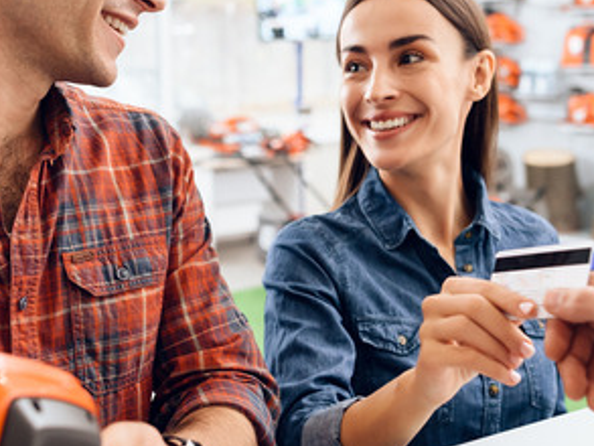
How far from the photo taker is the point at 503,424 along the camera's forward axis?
5.66 ft

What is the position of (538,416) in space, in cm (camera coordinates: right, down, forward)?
(44, 35, 177)

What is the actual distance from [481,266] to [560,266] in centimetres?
63

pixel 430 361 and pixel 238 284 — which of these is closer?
pixel 430 361

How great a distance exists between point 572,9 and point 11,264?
20.2 feet

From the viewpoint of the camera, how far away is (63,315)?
142 centimetres

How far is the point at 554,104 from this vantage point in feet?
23.4

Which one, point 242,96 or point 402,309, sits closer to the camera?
point 402,309

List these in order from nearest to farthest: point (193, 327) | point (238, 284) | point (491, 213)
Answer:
point (193, 327), point (491, 213), point (238, 284)

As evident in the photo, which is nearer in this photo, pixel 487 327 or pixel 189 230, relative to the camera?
pixel 487 327

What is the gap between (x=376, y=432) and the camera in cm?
145

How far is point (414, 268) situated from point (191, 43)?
22.1ft

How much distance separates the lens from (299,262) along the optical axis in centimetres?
174

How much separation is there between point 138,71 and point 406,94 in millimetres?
6227

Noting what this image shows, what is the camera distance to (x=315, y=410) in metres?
1.59

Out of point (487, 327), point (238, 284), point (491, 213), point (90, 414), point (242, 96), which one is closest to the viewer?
point (90, 414)

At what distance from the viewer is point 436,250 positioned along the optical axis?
1.84 m

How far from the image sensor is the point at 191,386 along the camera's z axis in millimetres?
1559

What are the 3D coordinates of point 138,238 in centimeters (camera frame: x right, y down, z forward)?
(-25, 2, 153)

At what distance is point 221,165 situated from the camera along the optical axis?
7.02 m

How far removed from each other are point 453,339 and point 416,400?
5.1 inches

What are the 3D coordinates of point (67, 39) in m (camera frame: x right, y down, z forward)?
(-0.35, -0.28, 1.43)

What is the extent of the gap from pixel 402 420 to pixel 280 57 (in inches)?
298
